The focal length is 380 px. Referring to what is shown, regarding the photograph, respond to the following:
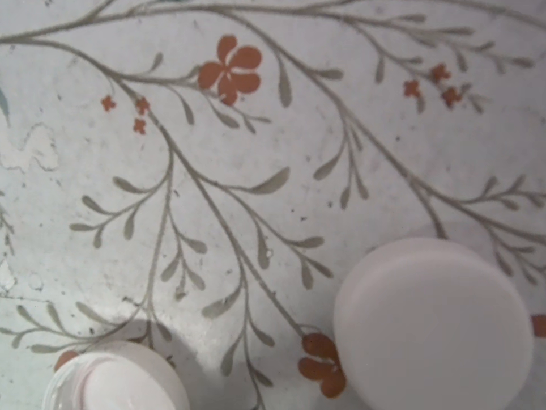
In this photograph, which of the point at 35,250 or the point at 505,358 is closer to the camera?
the point at 505,358

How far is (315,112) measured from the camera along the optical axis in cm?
9.5

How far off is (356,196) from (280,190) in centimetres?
1.8

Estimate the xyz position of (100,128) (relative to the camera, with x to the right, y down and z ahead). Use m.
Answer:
(-0.047, -0.019, 0.101)

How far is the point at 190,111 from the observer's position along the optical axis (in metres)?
0.098

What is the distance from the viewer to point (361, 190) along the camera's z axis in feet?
0.310

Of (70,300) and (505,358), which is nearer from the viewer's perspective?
(505,358)

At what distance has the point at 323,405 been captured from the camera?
0.098 metres

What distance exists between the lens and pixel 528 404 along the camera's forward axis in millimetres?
93

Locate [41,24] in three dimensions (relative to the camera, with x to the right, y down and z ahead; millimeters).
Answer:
(-63, -45, 101)

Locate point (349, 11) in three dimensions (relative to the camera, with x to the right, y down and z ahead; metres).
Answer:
(0.017, -0.041, 0.093)

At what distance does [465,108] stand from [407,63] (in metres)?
0.016

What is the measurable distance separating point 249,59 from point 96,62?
1.62 inches

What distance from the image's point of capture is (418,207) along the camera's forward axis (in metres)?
0.093

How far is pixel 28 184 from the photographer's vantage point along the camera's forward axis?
0.104 meters

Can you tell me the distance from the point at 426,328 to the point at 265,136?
5.5 centimetres

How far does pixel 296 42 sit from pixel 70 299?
9.0 cm

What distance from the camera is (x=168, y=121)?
9.9 cm

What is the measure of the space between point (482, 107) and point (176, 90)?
0.235 ft

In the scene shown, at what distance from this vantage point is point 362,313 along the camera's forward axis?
0.085 metres

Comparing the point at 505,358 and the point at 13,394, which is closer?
the point at 505,358
